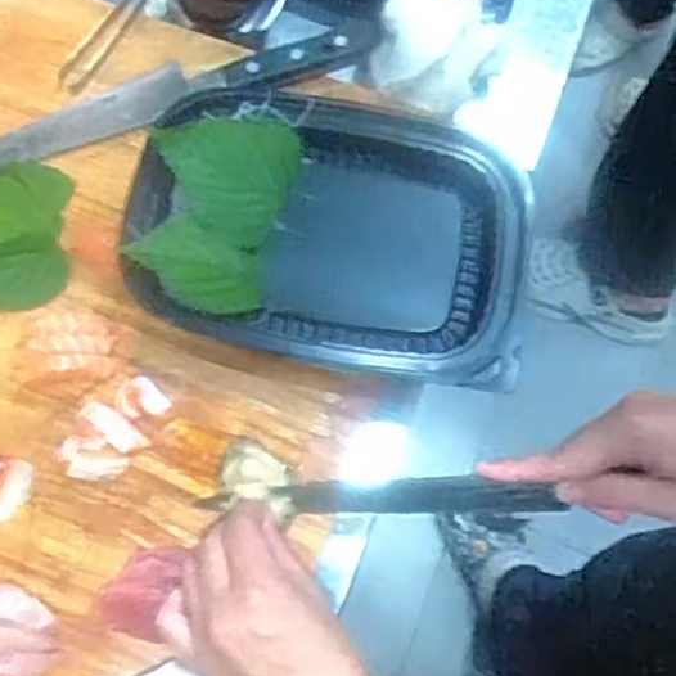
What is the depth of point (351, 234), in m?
0.528
